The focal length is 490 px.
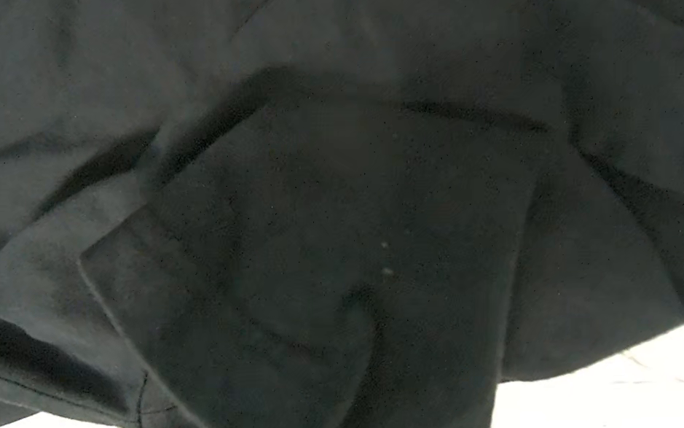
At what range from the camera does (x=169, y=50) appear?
0.551ft

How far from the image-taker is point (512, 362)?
0.529ft

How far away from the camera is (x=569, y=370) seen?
16.0 cm

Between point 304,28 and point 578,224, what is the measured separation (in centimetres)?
10.1

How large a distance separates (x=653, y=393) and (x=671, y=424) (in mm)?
11

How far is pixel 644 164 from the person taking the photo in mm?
150

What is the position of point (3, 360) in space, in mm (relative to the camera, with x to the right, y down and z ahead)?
(-147, 60, 201)

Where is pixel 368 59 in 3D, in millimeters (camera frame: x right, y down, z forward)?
(8, -44, 153)

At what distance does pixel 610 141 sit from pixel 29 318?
0.212 meters

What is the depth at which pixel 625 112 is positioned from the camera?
0.489ft

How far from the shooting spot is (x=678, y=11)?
0.144 metres

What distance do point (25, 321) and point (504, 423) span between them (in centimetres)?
18.4

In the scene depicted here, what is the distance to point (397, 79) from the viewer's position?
0.154 m

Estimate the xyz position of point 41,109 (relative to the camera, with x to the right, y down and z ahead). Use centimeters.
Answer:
(-11.6, -3.8, 18.3)

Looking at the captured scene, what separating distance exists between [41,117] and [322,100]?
113 millimetres

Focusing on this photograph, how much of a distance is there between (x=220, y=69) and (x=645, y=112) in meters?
0.130

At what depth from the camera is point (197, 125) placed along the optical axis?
16.6 cm

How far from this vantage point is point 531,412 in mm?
169
